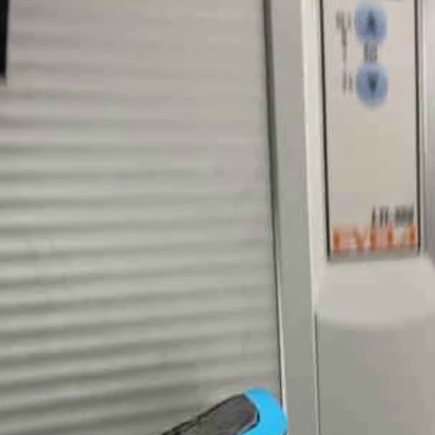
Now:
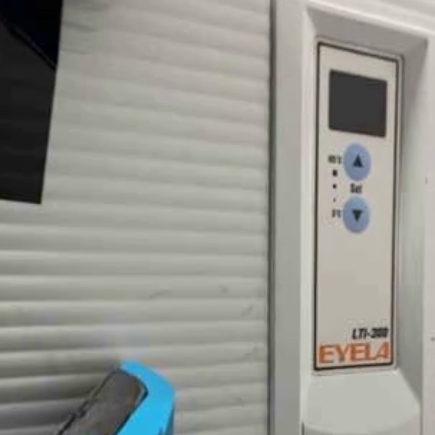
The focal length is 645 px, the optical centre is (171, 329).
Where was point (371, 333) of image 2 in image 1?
[393, 217]
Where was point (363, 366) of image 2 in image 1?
[386, 253]
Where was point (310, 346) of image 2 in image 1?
[323, 226]
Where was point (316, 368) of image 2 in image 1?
[331, 250]
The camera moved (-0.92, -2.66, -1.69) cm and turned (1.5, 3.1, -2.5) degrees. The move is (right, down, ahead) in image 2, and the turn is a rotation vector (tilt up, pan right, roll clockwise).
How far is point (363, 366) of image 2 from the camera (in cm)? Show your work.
Same point in image 1: (386, 253)
Lens distortion: small
Without the rotation = (386, 253) rotated by (-1.5, -3.1, 2.5) degrees = (350, 280)
Disparity in y = 280 - 366 = -86 px
Pixels from centre = 280 - 329 = -49 px
Depth = (focal length * move down - pixels from centre * move ahead) / disparity = (645 * (-2.66) - (-49) * (-1.69)) / (-86) = (-1715.7 - 82.81) / (-86) = -1798.51 / (-86) = 20.9 cm
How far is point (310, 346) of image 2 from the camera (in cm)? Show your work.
Same point in image 1: (323, 226)
Lens distortion: small
Without the rotation = (323, 226) rotated by (-1.5, -3.1, 2.5) degrees = (290, 250)
Disparity in y = 250 - 346 = -96 px
Pixels from centre = 250 - 329 = -79 px
Depth = (focal length * move down - pixels from centre * move ahead) / disparity = (645 * (-2.66) - (-79) * (-1.69)) / (-96) = (-1715.7 - 133.51) / (-96) = -1849.21 / (-96) = 19.3 cm
